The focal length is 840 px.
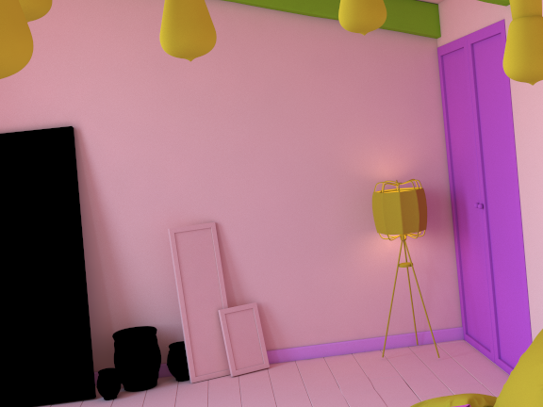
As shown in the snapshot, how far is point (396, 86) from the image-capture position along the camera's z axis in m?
7.19

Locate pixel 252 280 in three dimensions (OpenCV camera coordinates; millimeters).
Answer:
(-165, 660, 7226)

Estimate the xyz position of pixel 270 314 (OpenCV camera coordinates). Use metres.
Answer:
(-0.01, 0.96, 7.26)

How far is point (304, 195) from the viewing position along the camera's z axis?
7205mm

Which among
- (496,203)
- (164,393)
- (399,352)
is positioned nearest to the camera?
(496,203)

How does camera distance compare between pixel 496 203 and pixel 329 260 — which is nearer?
pixel 496 203

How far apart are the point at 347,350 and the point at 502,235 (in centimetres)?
190

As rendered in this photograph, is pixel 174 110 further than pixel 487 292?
Yes

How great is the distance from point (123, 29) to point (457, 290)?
3.66 m

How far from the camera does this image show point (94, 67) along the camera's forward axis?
276 inches

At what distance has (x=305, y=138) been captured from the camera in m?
7.17

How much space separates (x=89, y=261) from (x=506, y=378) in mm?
3505

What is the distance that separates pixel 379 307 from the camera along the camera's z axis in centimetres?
732

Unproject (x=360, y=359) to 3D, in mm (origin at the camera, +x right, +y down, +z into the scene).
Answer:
(756, 1321, 7101)

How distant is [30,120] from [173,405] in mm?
2633

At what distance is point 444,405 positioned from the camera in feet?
16.0

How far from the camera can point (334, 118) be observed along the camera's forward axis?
7176mm

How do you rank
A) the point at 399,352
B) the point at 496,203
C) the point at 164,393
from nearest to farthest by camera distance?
the point at 496,203
the point at 164,393
the point at 399,352

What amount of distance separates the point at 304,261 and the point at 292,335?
655 mm

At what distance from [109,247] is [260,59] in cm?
204

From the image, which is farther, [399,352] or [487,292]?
[399,352]

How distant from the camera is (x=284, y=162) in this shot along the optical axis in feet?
23.5

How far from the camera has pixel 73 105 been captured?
23.0 feet
